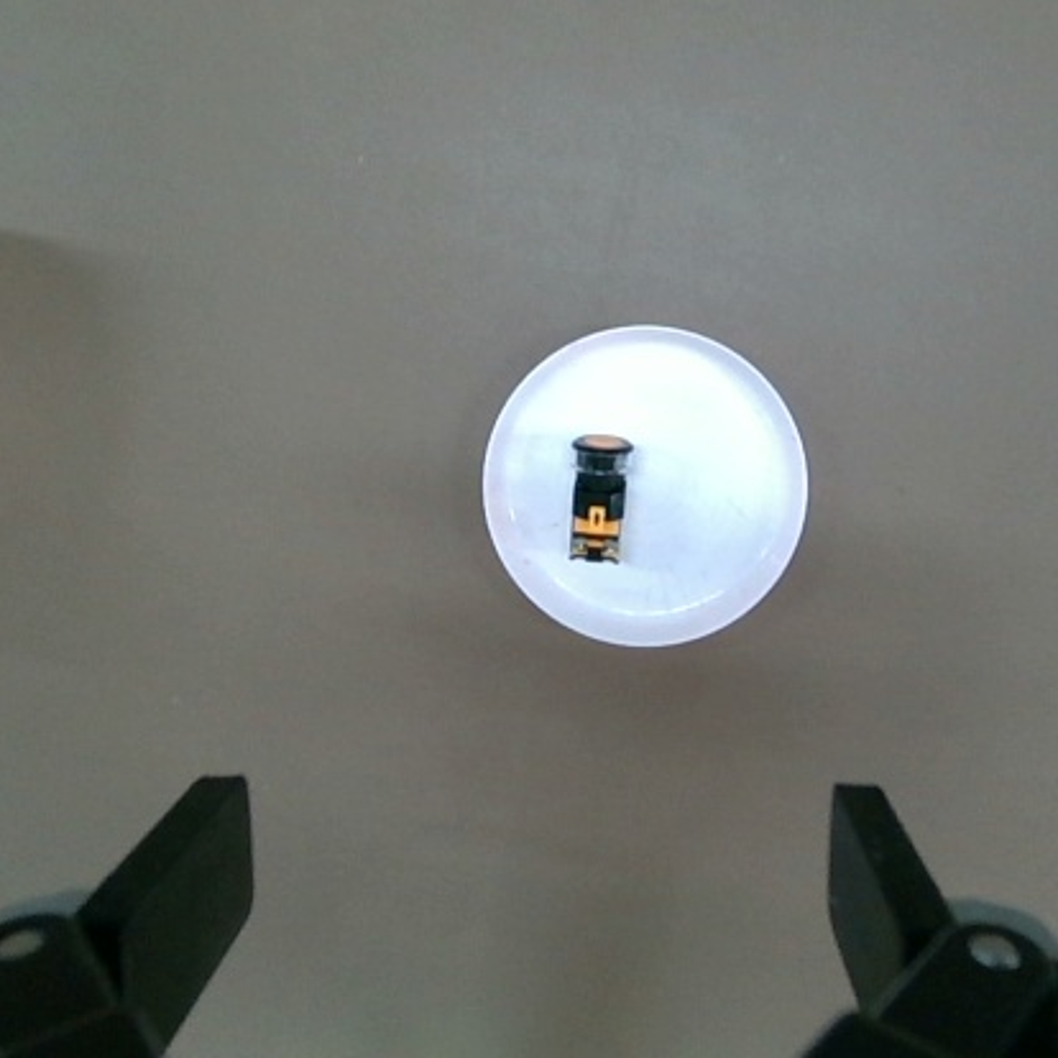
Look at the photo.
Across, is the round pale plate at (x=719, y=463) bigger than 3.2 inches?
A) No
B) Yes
B)
